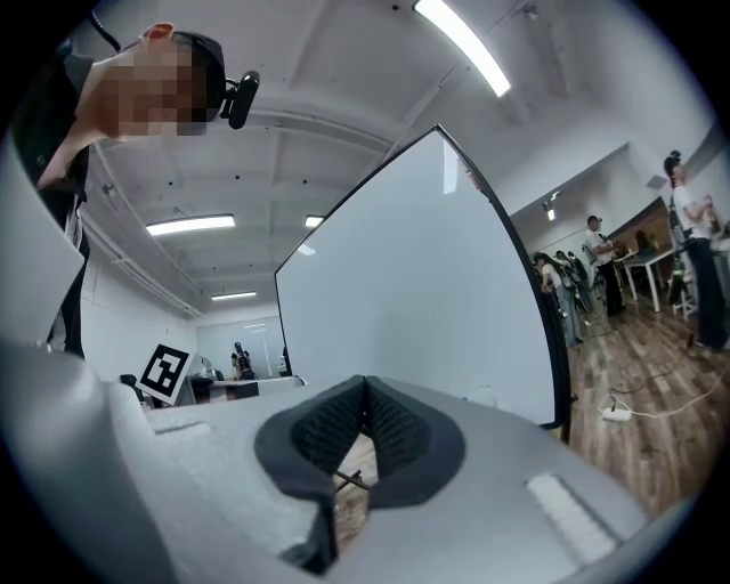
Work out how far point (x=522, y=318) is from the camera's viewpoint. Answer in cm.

It's roughly 30.4 cm from the lens.

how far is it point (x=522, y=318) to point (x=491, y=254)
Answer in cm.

About 16.5 cm apart.

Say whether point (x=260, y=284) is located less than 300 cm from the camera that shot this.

Nope

